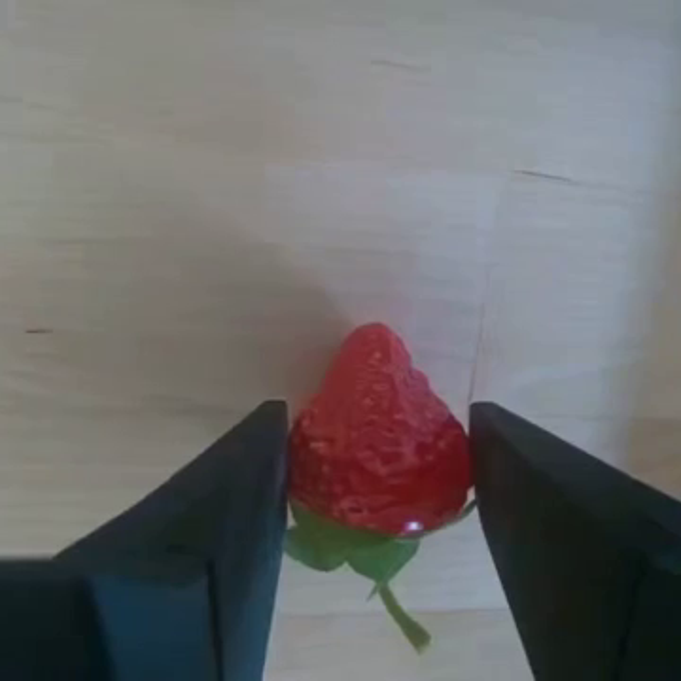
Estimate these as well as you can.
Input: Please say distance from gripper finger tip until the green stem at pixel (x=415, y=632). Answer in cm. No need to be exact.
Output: 5 cm
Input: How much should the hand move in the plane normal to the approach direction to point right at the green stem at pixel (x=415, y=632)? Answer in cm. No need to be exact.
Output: right by 1 cm and down by 5 cm
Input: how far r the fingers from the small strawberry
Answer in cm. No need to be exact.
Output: 1 cm
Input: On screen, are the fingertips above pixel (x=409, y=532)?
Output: yes
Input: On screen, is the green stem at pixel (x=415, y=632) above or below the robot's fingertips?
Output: below
